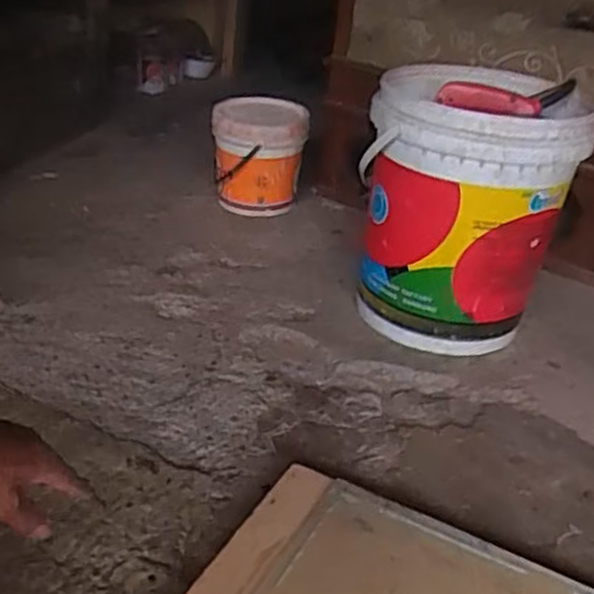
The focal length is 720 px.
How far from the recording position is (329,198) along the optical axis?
1600mm

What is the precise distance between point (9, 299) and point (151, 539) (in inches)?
21.77

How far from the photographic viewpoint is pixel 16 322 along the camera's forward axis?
107.8cm

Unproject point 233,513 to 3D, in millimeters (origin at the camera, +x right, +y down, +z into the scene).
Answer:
(-71, 238, 780)

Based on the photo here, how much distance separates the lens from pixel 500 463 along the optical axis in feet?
2.951

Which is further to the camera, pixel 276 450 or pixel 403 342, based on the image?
pixel 403 342

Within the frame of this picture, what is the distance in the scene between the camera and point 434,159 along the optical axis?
984 mm

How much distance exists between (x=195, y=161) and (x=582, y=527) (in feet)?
4.110

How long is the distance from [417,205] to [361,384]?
267mm

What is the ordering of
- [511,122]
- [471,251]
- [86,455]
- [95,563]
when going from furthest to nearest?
[471,251]
[511,122]
[86,455]
[95,563]

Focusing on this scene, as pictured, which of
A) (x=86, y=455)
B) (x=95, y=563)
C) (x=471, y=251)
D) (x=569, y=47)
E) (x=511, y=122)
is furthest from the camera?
(x=569, y=47)

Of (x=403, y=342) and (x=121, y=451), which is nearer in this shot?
(x=121, y=451)

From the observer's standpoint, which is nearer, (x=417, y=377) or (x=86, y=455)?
(x=86, y=455)

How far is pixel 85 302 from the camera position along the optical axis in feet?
3.748

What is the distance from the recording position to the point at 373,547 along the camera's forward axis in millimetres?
703

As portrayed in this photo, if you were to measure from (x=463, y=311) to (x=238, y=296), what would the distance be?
1.223ft

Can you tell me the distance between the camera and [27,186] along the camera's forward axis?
4.937ft

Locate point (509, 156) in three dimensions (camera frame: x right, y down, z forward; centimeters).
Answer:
(26.7, -17.6, 94.6)

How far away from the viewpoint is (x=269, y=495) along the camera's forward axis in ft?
2.469

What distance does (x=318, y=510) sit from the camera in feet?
2.419

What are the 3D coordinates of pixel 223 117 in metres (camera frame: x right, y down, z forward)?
(-0.149, -0.355, 1.458)

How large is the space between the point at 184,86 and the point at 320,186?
1.046 metres

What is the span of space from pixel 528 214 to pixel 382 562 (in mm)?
539
